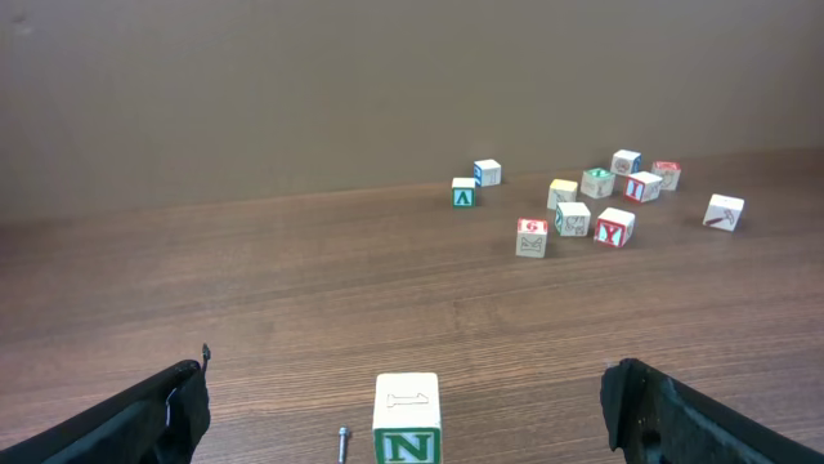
Robot, how far forward along the tool axis is the small metal pin at (343, 442) from your fingertips?
4.4 inches
Based on the wrist camera, what up or down move of the end effector aligns it with the small metal pin at (343, 442)?
6.6 inches down
Which side of the fingers is the small metal pin at (343, 442) on, and how far over?
1.8 inches left
